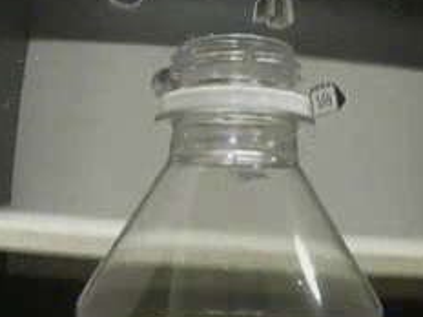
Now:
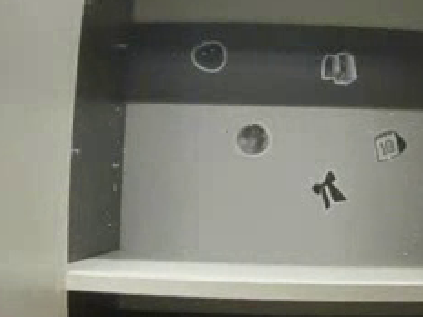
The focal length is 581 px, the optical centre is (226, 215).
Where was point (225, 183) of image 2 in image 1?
[132, 131]
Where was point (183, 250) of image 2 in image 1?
[76, 205]
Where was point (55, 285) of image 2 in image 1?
out of view
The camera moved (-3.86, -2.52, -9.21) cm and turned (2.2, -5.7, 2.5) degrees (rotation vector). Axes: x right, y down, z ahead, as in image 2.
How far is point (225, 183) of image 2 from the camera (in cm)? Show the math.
Same point in image 1: (132, 131)
Lens distortion: too large to triangulate
Depth by eye: about 68.7 cm
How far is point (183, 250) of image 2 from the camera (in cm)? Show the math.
Same point in image 1: (76, 205)
Lens distortion: too large to triangulate
Depth by eye: about 69.2 cm
